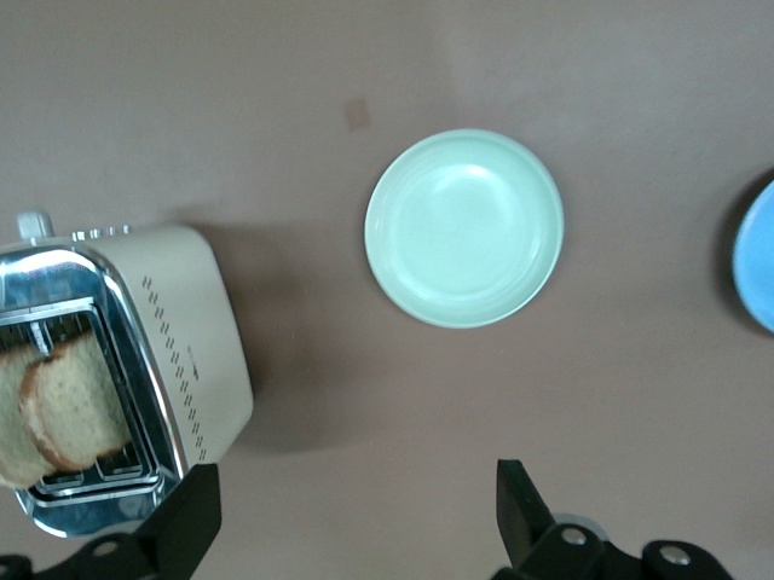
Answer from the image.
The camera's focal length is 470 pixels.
- fingertips to the bread at pixel (76, 405): 30 cm
